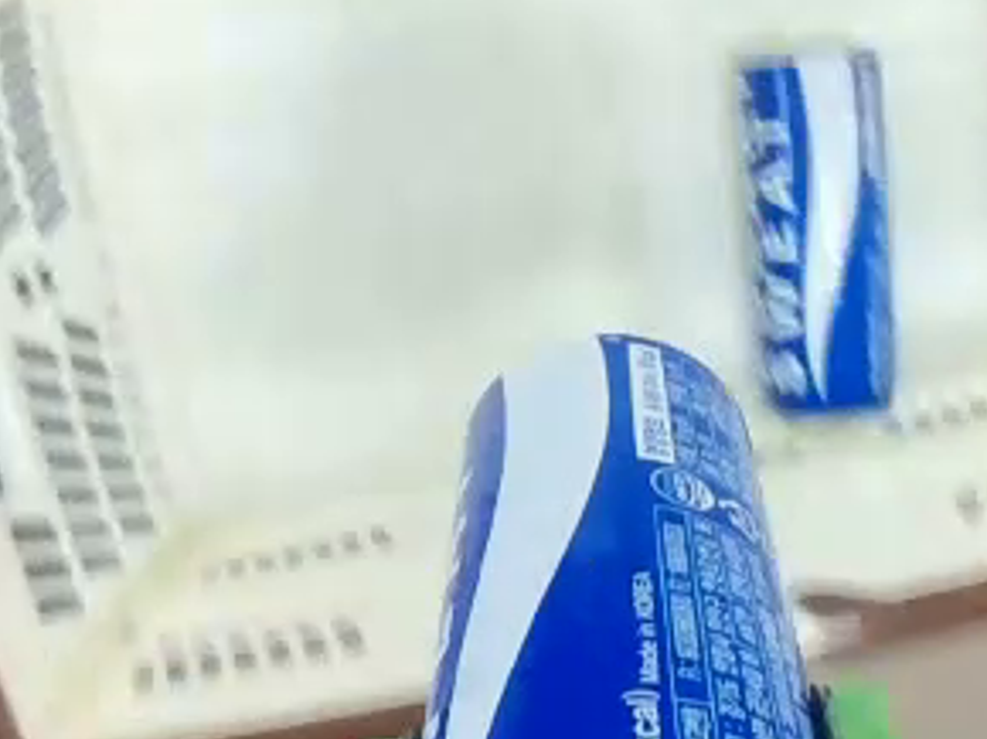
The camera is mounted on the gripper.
physical length of the can located at 811,107: 13.5 centimeters
camera range to the can located at 811,107: 44.5 centimeters
the can located at 811,107 physical width: 5.1 centimeters
